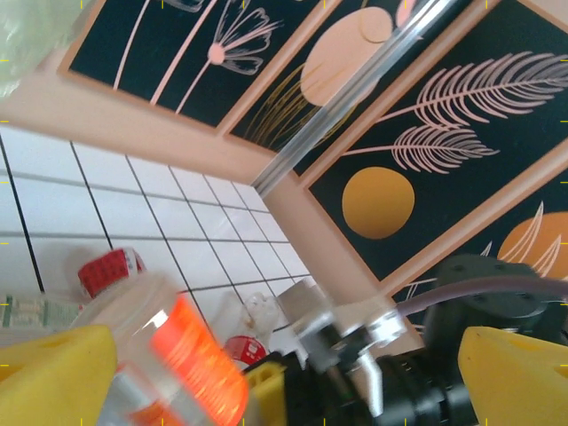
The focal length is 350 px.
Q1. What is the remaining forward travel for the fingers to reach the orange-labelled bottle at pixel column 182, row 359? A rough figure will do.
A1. 4 cm

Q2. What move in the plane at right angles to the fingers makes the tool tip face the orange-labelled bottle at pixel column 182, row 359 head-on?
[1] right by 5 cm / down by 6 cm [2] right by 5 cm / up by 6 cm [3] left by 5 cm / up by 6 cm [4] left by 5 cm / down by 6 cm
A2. 4

